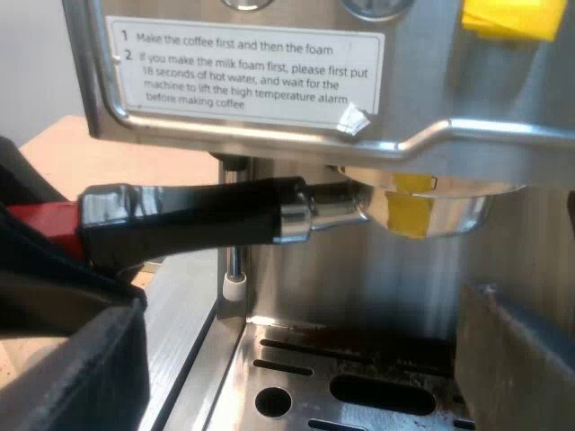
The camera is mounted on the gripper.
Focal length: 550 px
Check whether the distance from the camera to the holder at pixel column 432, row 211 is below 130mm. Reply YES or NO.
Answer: NO.
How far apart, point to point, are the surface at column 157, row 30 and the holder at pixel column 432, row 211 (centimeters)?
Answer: 11.0cm.
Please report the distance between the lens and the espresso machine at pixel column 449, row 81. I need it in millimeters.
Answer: 137mm.
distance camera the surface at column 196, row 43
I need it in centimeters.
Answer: 14.6cm.
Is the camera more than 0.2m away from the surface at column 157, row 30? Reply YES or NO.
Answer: NO.
